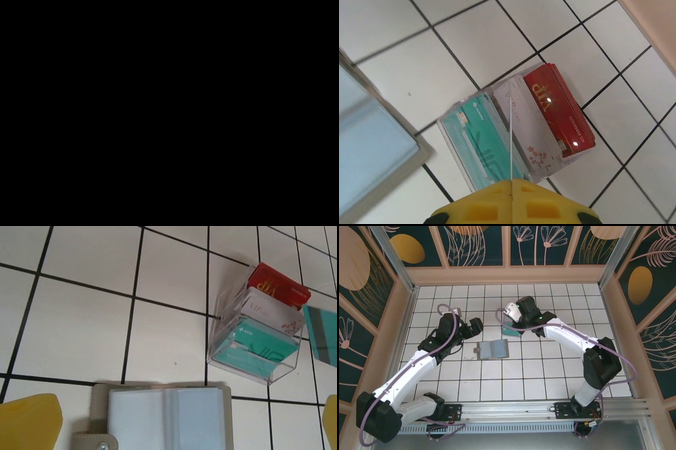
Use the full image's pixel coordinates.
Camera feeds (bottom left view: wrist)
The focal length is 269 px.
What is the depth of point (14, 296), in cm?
24.8
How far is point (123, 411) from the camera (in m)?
0.259
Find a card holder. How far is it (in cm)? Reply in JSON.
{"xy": [169, 428], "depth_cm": 27.2}
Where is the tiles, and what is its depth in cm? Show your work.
Pixel: (75, 329)
Edge pixels: (27, 322), (124, 345)
Span in the image = √((124 - 27)² + (345 - 322)²) = 100 px
Physical span ≈ 9.3 cm
Depth = focal length × physical span / span in the image = 269 × 9.3 / 100 = 25.0 cm
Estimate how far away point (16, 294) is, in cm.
24.9
